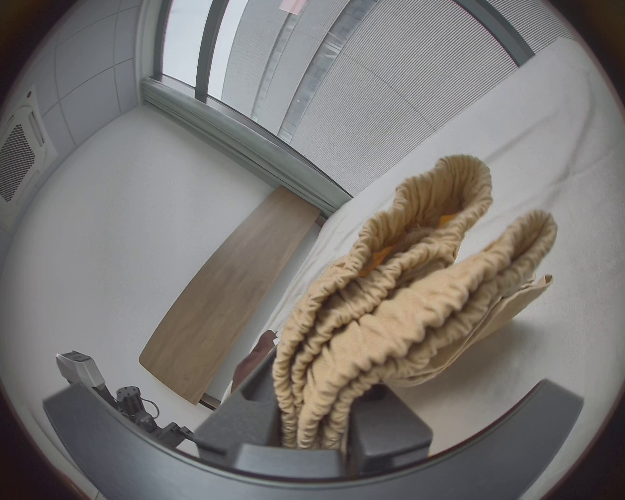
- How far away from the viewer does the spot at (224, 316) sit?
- 810 mm.
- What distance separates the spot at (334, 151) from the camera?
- 995 mm.
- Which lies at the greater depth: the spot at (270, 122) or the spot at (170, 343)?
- The spot at (270, 122).
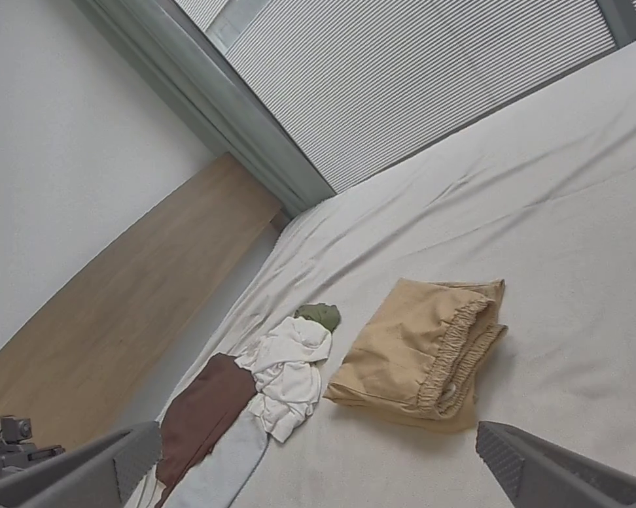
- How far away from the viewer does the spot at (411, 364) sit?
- 405 mm.
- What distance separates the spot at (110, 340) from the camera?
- 961 mm.
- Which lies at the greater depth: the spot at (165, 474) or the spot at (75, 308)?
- The spot at (75, 308).
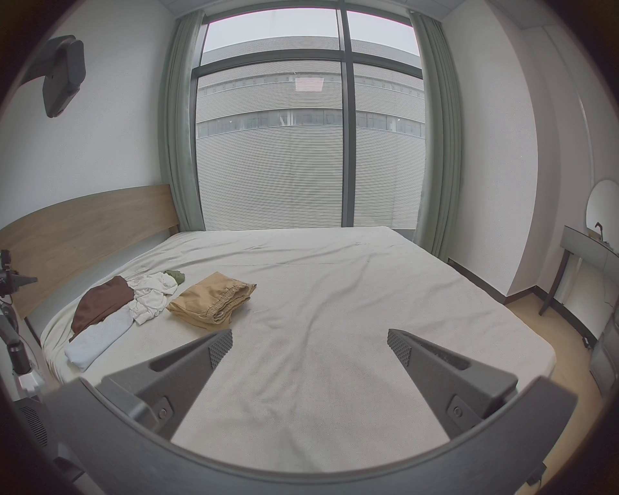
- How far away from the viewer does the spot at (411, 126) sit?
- 1135 mm.
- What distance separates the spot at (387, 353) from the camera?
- 327 mm.
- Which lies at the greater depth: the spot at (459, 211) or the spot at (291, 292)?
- The spot at (459, 211).
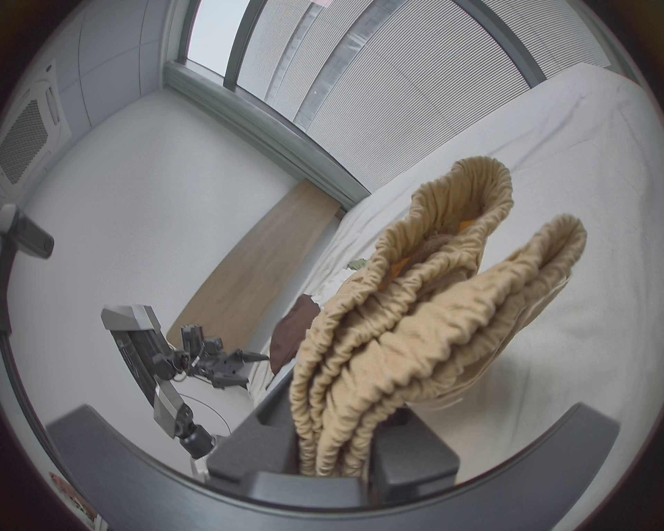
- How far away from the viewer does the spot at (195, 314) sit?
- 819 mm.
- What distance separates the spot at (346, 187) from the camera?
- 1322 mm.
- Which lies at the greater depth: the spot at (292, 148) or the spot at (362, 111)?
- The spot at (292, 148).
